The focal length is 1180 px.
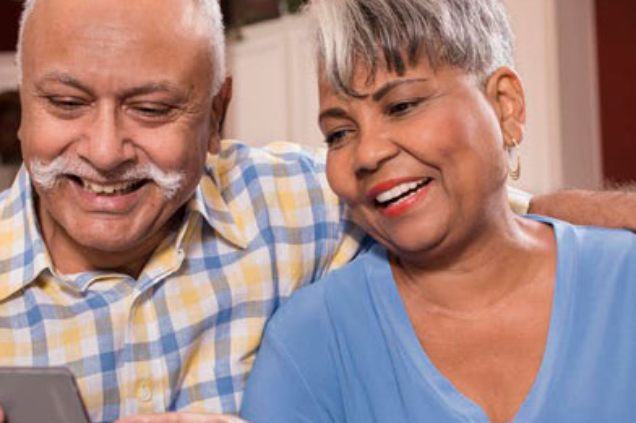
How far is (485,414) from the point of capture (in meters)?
1.36

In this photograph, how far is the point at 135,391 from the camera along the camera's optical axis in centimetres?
155

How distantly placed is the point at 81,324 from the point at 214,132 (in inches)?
12.9

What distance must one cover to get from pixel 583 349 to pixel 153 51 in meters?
0.64

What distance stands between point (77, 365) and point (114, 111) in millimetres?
335

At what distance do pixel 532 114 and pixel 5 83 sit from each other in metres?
4.08

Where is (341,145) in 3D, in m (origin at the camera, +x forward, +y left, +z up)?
(1.47, -0.03, 0.08)

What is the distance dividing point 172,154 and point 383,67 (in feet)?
0.97

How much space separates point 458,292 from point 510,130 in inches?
8.6

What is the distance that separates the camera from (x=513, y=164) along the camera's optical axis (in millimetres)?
1551

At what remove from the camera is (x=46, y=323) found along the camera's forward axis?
1545mm

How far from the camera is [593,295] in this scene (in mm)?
1419

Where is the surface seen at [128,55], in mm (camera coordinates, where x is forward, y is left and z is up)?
(1483, 235, 193)

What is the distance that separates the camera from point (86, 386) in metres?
1.54

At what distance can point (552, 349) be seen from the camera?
1.38 m

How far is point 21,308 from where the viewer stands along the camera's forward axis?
1546 mm

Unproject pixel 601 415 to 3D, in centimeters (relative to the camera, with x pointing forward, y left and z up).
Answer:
(133, -32, -23)

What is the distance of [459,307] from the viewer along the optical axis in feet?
4.80
